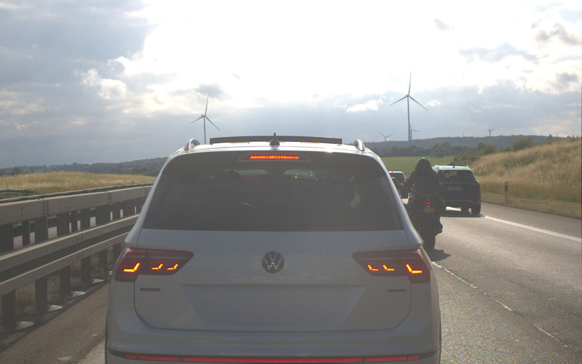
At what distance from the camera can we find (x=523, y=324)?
33.1ft

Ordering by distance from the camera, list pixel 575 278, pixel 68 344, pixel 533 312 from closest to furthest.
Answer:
pixel 68 344 < pixel 533 312 < pixel 575 278

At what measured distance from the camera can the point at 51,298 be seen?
11.6 m

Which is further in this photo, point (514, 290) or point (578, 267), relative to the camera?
point (578, 267)

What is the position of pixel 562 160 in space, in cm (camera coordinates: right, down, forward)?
(1961, -125, 7445)

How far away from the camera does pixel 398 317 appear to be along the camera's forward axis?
5.07 meters

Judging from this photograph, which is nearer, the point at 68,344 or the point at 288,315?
the point at 288,315

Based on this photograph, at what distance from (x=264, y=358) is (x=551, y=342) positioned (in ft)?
14.9

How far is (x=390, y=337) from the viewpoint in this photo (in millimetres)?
5034

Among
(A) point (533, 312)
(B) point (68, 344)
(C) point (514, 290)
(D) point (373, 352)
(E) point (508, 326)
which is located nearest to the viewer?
(D) point (373, 352)

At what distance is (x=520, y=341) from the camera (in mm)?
9011

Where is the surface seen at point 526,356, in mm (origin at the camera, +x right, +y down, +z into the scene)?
(1922, 1434, 8411)

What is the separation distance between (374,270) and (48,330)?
5.69m

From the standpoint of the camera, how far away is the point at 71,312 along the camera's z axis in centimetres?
1137

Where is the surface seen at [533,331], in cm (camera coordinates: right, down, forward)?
(226, 141, 960)

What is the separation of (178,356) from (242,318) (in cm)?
46

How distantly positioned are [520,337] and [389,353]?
14.9 feet

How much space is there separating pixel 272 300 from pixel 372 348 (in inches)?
21.0

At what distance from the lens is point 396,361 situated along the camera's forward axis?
500 cm

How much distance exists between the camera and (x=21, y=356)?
8505 mm

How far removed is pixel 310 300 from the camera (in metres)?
5.06

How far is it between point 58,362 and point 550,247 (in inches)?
556

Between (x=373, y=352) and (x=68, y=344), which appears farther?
(x=68, y=344)
